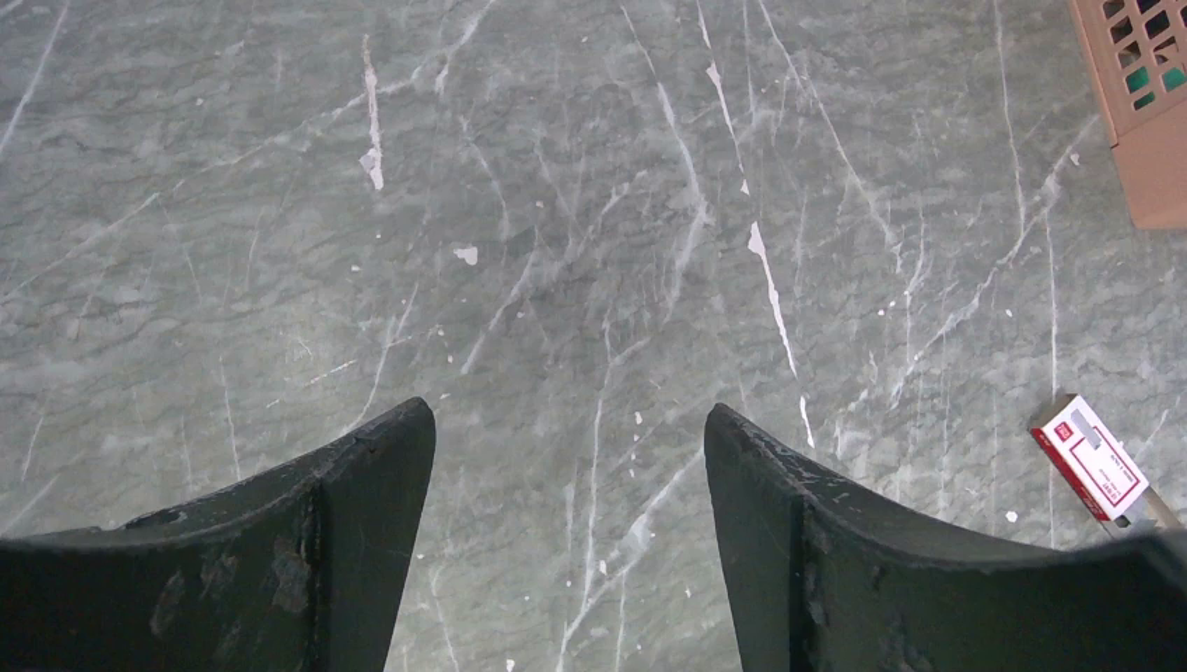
Q: How wide is the box at [1081, 447] where the fingers would close on it? Give it in millimetres. A rough figure will do. Just the number.
A: 41
Q: Along its longest axis, how long is the box at [1081, 447]? Give it in millimetres. A rough figure will do. Just the number.
A: 73
Q: Range to the box at [1081, 447]? Give it in millimetres. A rough figure will do. Just the number.
A: 368
